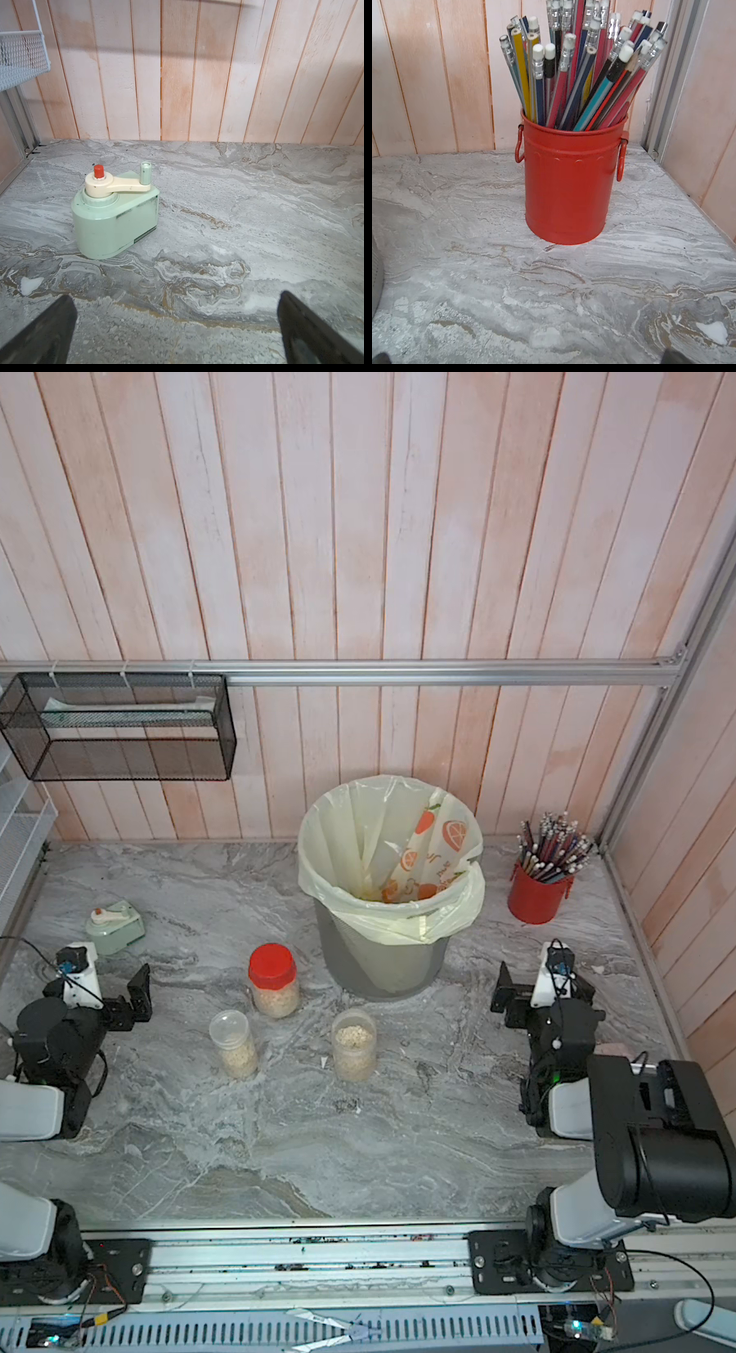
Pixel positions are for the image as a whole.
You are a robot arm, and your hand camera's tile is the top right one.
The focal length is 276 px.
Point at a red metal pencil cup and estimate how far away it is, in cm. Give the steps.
Location: (568, 186)
Endpoints: (525, 181), (614, 181)
Apparent span = 614 - 525 = 89 px
Actual span ≈ 8.7 cm
Distance = focal length · actual span / apparent span = 276 · 8.7 / 89 = 27.0 cm
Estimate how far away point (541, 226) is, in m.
0.29
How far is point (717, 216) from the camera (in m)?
0.36
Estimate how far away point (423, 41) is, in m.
0.41
